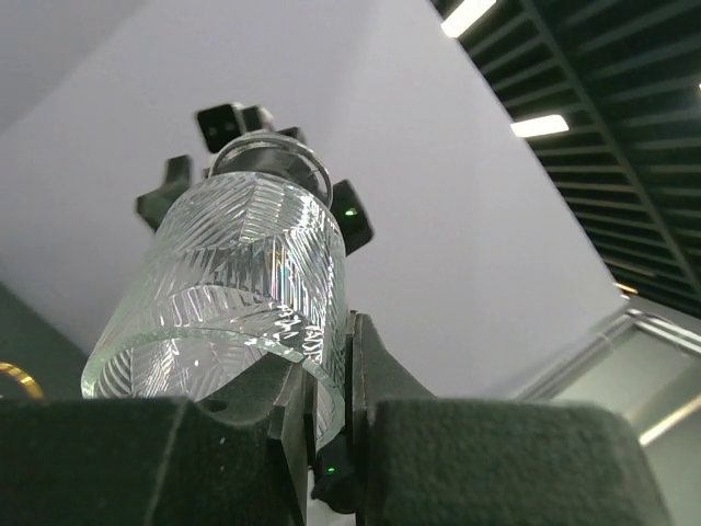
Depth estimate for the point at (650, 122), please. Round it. about 213 centimetres
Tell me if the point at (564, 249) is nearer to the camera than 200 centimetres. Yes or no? yes
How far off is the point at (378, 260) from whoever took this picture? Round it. about 83 centimetres
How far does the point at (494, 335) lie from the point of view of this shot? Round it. about 88 centimetres
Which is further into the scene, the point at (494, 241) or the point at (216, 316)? the point at (494, 241)
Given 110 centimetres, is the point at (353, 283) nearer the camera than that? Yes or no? yes
